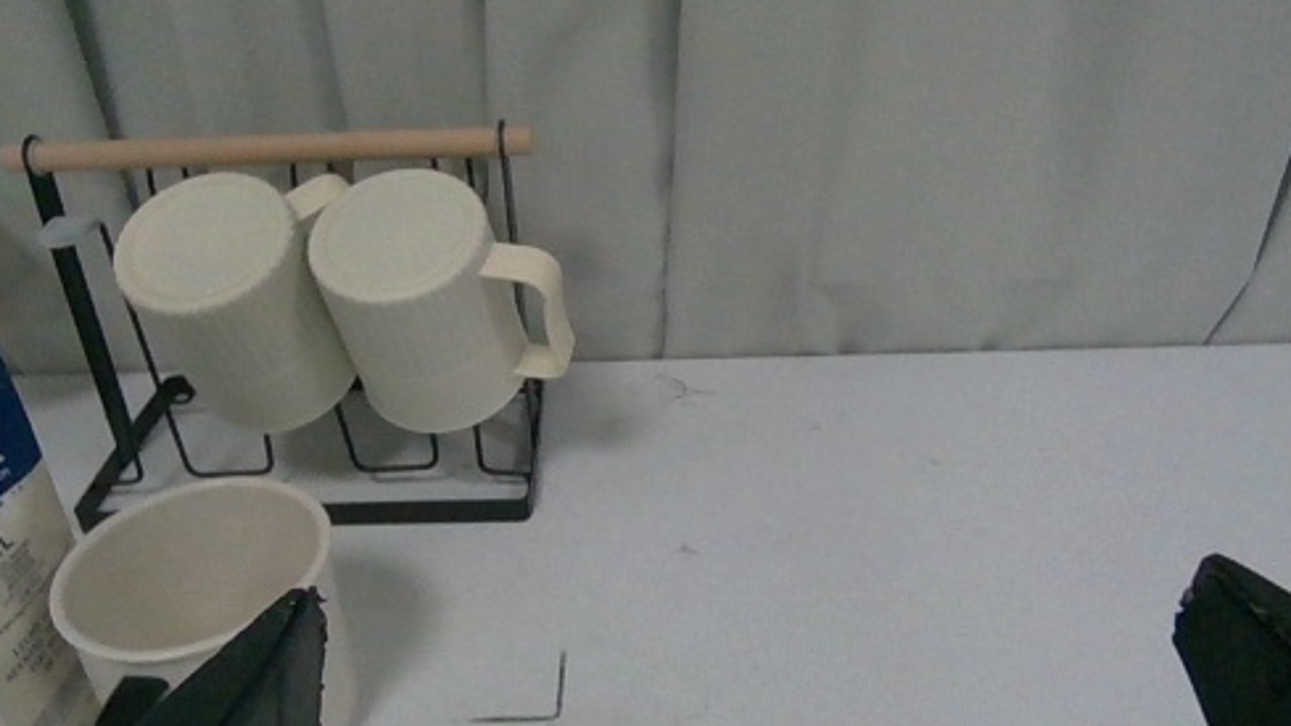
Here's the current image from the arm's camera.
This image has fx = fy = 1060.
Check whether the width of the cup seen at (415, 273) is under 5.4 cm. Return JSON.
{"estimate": false}
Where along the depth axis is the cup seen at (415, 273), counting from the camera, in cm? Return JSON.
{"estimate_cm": 42}
